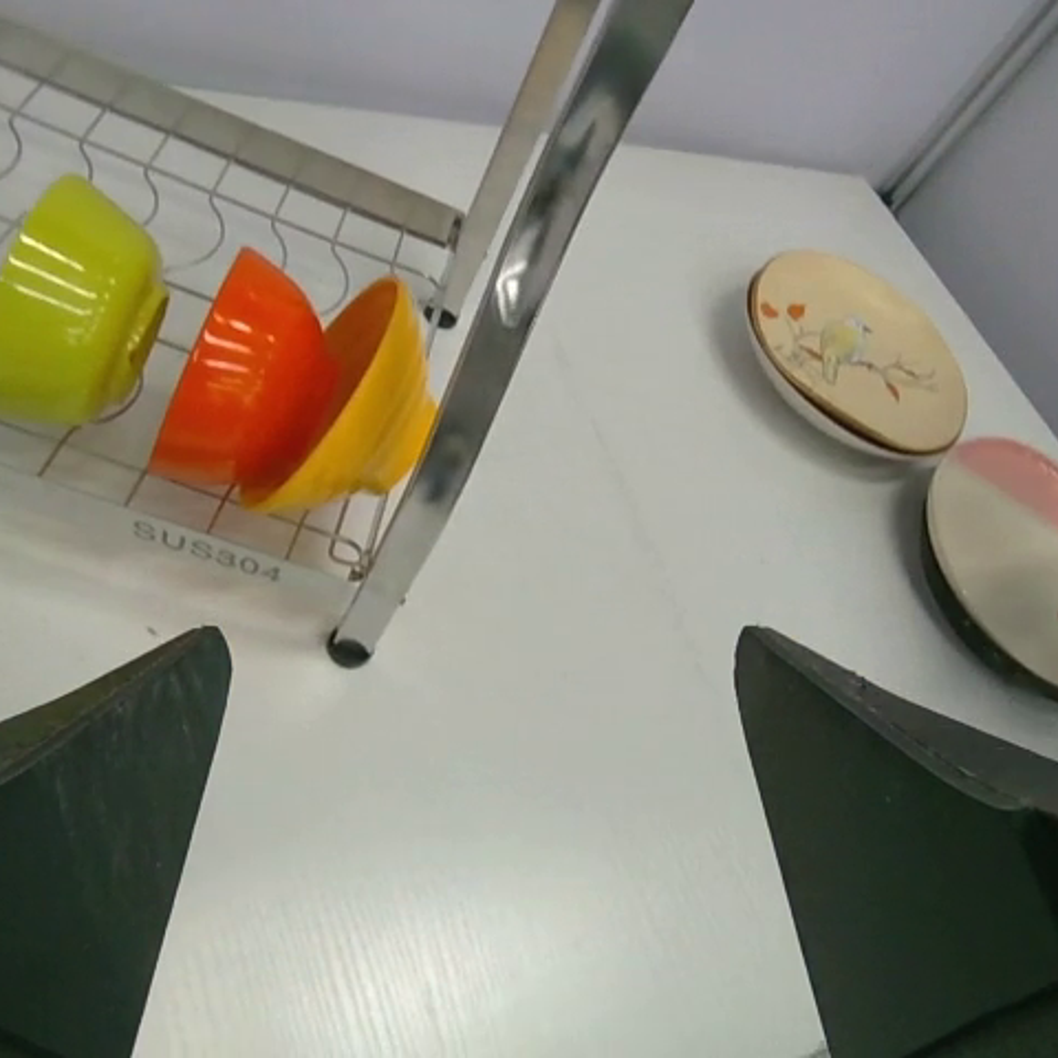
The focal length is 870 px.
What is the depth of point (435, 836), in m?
0.404
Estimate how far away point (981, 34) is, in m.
0.839
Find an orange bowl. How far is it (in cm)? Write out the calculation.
Pixel: (250, 406)
Edges: (219, 483), (299, 287)
Size in pixels = sqrt((299 - 219)^2 + (483 - 287)^2) = 212 px
Real size ≈ 9.2 cm
Distance = focal length * real size / size in pixels = 870 * 9.2 / 212 = 37.8 cm
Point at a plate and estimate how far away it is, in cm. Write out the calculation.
Pixel: (843, 336)
Edges: (762, 272), (959, 430)
Size in pixels = sqrt((959 - 762)^2 + (430 - 272)^2) = 253 px
Real size ≈ 20.0 cm
Distance = focal length * real size / size in pixels = 870 * 20.0 / 253 = 68.8 cm
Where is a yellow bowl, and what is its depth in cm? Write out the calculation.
Pixel: (69, 329)
Edges: (26, 419), (120, 210)
Size in pixels = sqrt((120 - 26)^2 + (419 - 210)^2) = 229 px
Real size ≈ 9.5 cm
Distance = focal length * real size / size in pixels = 870 * 9.5 / 229 = 36.1 cm
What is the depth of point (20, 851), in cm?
8.4
